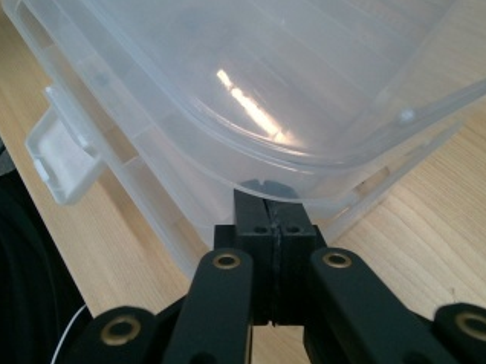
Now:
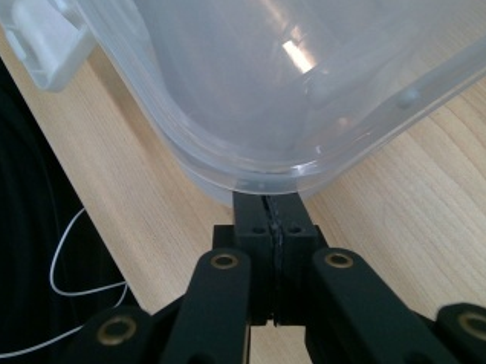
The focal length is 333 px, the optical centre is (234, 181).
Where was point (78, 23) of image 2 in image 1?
[94, 154]
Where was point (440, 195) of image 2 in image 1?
[403, 272]
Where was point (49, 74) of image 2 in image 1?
[67, 191]
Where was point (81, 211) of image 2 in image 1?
[82, 308]
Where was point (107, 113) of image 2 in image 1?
[110, 218]
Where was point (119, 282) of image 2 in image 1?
out of view
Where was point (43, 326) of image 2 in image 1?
out of view
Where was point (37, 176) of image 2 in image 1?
[42, 278]
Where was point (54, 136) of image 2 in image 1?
[61, 240]
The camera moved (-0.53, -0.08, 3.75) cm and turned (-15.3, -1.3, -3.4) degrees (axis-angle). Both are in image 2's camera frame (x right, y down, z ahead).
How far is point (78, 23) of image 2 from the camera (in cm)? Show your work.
Match in image 1: (94, 154)
Lens distortion: small
Corrected for the turn = (94, 154) rotated by (15.3, 1.3, 3.4) degrees = (99, 52)
Shift in y = 52 - 23 = 29 px
Pixels from centre = 52 - 181 = -129 px
Depth = (focal length * move down - pixels from centre * move ahead) / shift = (333 * (-0.08) - (-129) * 3.75) / 29 = (-26.64 - (-483.75)) / 29 = 457.11 / 29 = 15.8 cm
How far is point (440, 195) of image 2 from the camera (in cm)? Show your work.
Match in image 1: (403, 272)
Lens distortion: small
Corrected for the turn = (403, 272) rotated by (15.3, 1.3, 3.4) degrees = (403, 191)
Shift in x = 403 - 440 = -37 px
Pixels from centre = 403 - 234 = 169 px
Depth = (focal length * move right - pixels from centre * move ahead) / shift = (333 * (-0.53) - 169 * 3.75) / (-37) = (-176.49 - 633.75) / (-37) = -810.24 / (-37) = 21.9 cm
